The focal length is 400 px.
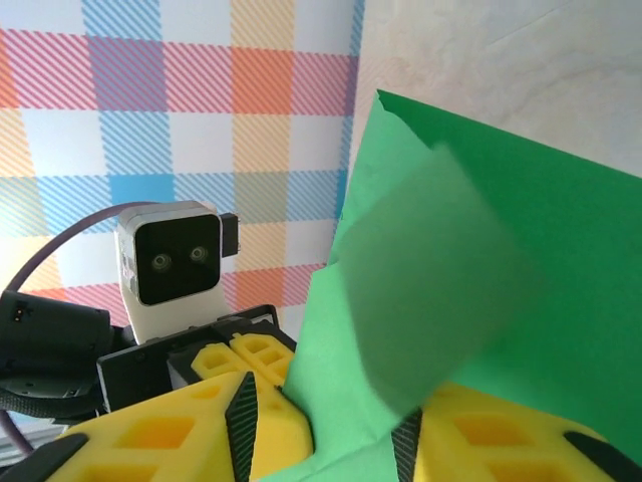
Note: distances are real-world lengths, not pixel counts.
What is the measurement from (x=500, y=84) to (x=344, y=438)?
284 mm

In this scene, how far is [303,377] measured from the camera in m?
0.139

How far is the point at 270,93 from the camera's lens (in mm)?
572

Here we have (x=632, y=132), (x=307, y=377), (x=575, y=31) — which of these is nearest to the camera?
(x=307, y=377)

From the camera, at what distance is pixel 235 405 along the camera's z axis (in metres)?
0.078

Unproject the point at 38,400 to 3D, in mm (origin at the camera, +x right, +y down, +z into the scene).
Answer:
(-156, 88, 219)

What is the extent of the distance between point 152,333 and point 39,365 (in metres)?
0.074

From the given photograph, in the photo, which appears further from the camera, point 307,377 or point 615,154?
point 615,154

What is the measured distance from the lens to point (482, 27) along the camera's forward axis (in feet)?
1.020

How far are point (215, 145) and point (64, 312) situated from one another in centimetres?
39.0

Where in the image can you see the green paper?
[522,251]

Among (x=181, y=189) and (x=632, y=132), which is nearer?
(x=632, y=132)

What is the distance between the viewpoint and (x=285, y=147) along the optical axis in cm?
61.1

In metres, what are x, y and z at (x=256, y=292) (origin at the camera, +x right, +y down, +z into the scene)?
(-0.107, 0.090, 0.706)

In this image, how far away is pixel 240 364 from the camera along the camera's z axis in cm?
16.9

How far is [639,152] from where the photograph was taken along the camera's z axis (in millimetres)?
210

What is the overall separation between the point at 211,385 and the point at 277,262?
61.4 cm

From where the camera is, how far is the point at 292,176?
635mm
